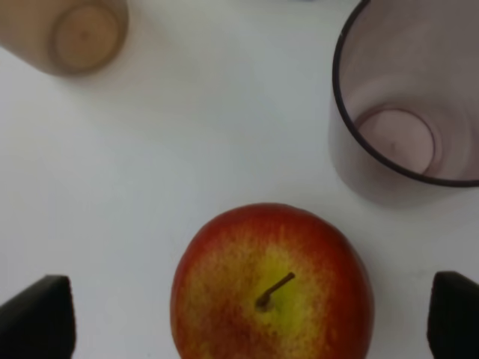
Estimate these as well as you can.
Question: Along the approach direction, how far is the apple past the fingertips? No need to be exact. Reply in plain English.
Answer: It's 4 cm.

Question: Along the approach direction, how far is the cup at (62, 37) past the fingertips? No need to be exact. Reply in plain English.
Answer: It's 14 cm.

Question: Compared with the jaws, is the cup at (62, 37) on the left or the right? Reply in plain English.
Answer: Left, I think.

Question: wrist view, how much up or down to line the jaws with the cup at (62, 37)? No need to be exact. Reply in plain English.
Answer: Move 5 cm up.

